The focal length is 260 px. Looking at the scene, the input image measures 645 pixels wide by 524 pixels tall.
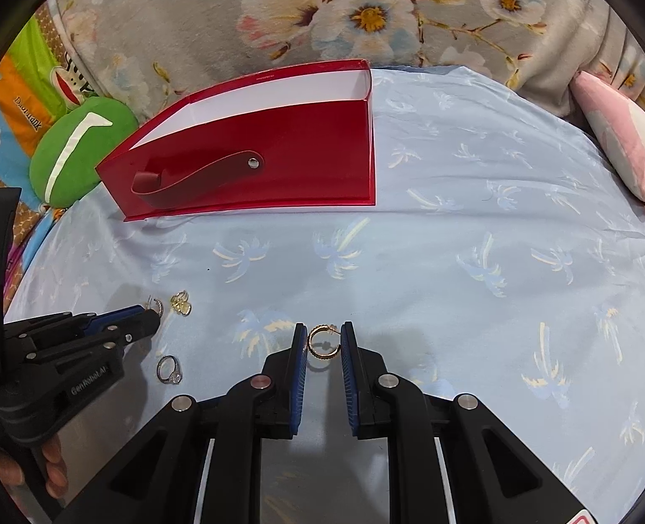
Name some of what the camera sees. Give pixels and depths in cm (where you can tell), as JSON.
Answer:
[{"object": "silver stone-set ring", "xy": [169, 370]}, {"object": "blue palm-print bedsheet", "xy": [470, 259], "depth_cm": 16.5}]

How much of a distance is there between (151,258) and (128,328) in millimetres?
109

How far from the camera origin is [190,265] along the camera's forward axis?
0.659 ft

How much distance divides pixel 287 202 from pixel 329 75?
25.3cm

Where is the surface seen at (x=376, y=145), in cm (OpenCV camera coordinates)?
(6.5, -14.2, 28.9)

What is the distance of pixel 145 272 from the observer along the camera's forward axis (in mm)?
204

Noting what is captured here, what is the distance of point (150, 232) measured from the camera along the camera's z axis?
9.56 inches

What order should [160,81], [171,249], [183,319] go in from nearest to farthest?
[183,319], [171,249], [160,81]

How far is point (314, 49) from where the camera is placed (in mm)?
405

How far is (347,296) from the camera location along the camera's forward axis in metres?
0.162

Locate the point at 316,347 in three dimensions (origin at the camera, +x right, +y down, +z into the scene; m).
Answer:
(-0.003, 0.048, 0.141)

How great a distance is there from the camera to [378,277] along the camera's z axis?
0.548 ft

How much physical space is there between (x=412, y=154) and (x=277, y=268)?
0.205 meters

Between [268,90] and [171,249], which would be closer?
[171,249]

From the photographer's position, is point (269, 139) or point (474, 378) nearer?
point (474, 378)

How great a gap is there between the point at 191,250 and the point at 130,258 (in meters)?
0.088

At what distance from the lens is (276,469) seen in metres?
0.100

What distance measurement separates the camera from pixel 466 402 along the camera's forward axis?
60mm
